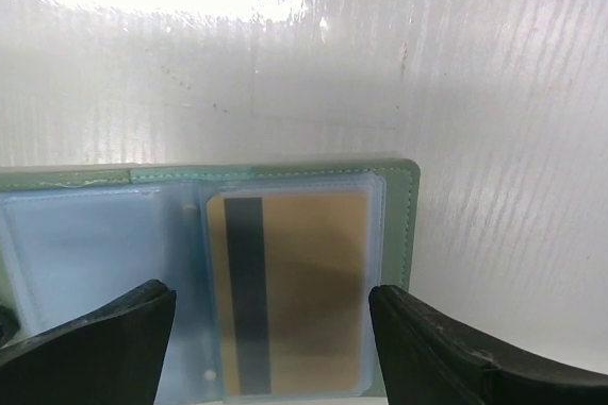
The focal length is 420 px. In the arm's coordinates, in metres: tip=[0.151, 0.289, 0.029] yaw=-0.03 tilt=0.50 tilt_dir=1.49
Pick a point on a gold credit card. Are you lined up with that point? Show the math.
Gold credit card: at (289, 251)
Going straight down, the gripper lands at: (275, 281)
Gap right in the picture ≈ 0.006 m
Gap up in the picture ≈ 0.012 m
Picture right, in the arm's axes = (cos(yaw), sin(yaw)) = (cos(-0.03), sin(-0.03)) = (1.000, -0.030)
Picture up, in the arm's axes = (-sin(yaw), cos(yaw)) = (0.030, 1.000)
Move = gap right × picture right + gap up × picture up = 0.006 × (1.000, -0.030) + 0.012 × (0.030, 1.000) = (0.006, 0.012) m
Goal = tip + move = (0.151, 0.289) + (0.006, 0.012) = (0.157, 0.301) m
Length of the move = √(0.006² + 0.012²) = 0.013 m
Lined up (within 0.02 m)? 0.013 < 0.02, so yes
